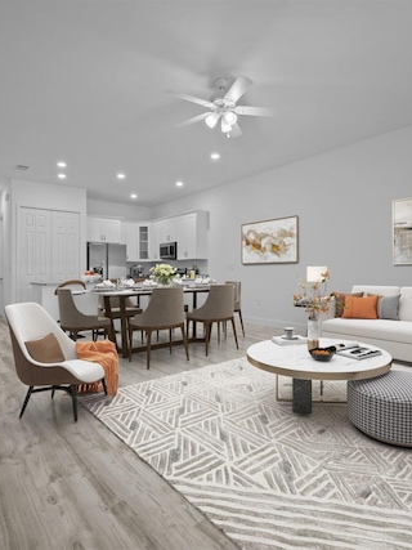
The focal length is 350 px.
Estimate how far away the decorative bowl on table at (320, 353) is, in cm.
252.7
